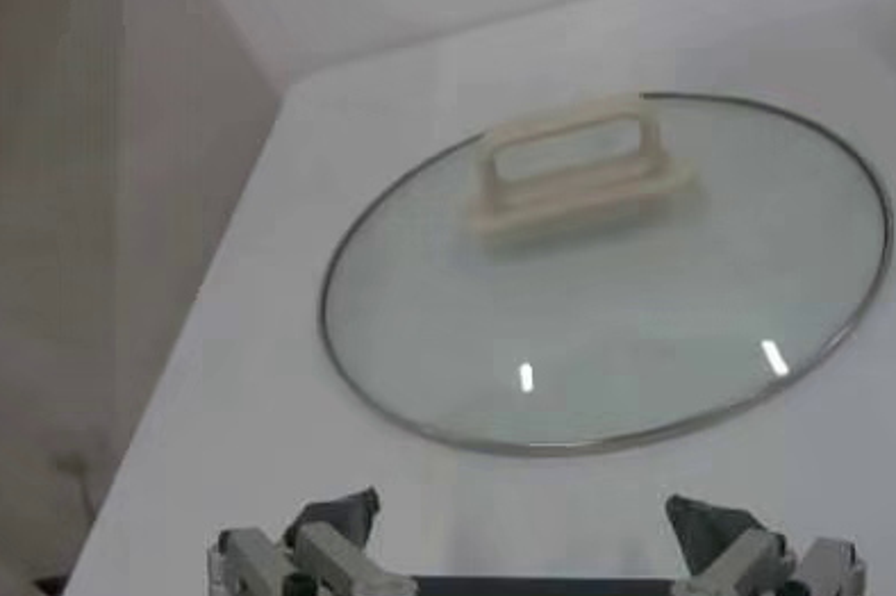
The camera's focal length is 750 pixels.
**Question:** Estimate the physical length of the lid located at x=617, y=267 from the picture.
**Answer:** 27.1 cm

